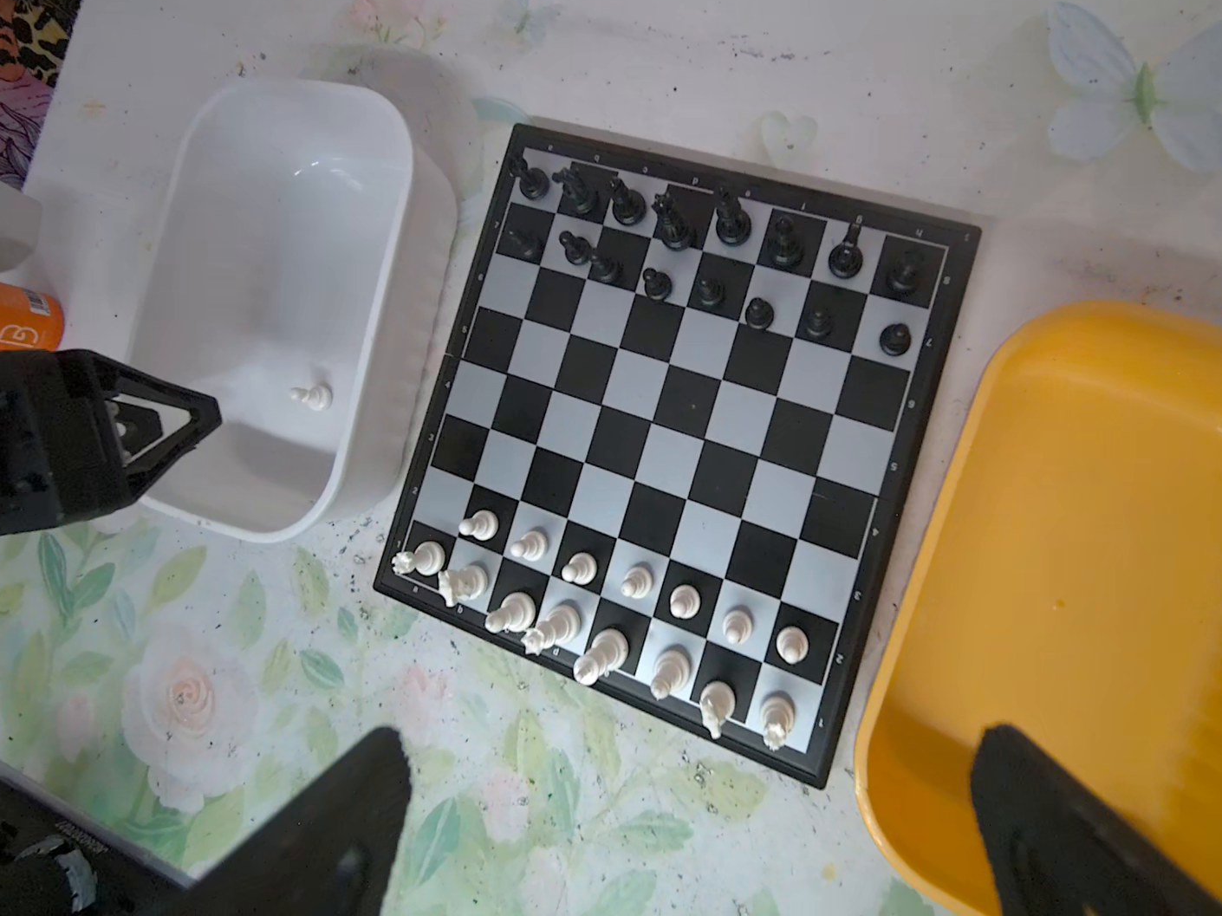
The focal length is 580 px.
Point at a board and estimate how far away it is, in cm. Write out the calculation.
Position in the image: (698, 445)
Opposite edges: (437, 377), (901, 508)
Apparent span = sqrt((901 - 437)**2 + (508 - 377)**2) = 482 px
True span ~ 27.9 cm
Distance = focal length * true span / apparent span = 580 * 27.9 / 482 = 33.6 cm
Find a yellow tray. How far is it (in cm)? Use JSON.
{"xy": [1172, 549], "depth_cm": 28.7}
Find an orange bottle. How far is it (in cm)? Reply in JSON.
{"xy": [16, 318], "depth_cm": 42.1}
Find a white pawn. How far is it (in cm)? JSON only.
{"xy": [478, 528], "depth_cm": 33.5}
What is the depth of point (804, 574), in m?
0.308
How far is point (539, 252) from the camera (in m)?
0.352
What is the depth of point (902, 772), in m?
0.300
